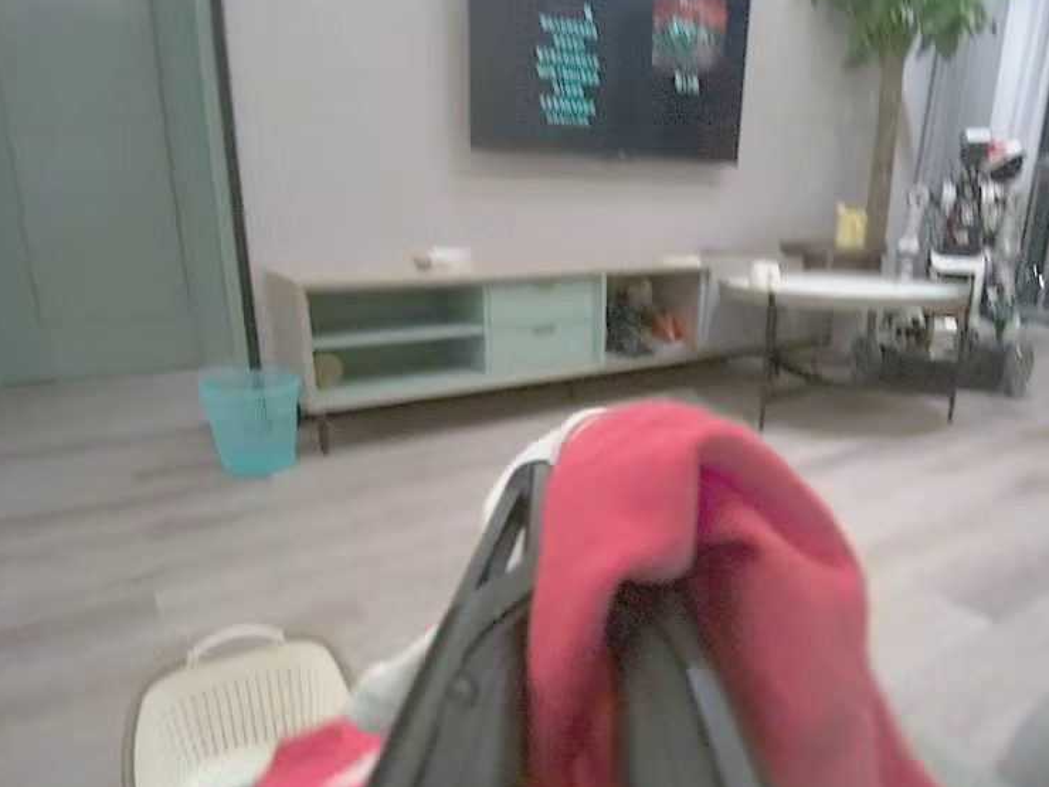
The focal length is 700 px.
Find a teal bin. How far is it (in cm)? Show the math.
Pixel: (250, 396)
Endpoints: (209, 422), (296, 422)
Size in pixels = 296 − 209 = 87 px
Physical size ≈ 22.3 cm
Depth = focal length × physical size ÷ size in pixels = 700 × 22.3 ÷ 87 = 179.4 cm
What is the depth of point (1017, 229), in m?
2.80
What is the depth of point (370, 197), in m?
2.25
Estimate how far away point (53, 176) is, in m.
2.67
